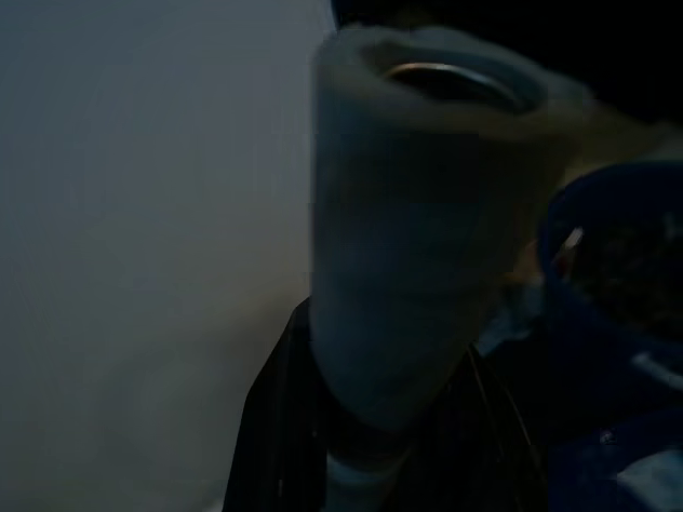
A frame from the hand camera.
The camera is separated from the surface at [464, 85] by 0.064 m.
The camera's distance to the surface at [197, 201] comes out to 0.241 m.
In this photo, of the surface at [326, 374] and the surface at [192, 250], the one closer to the camera is the surface at [326, 374].
The distance separating the surface at [197, 201] and the surface at [205, 185] is roughly 0.011 m.
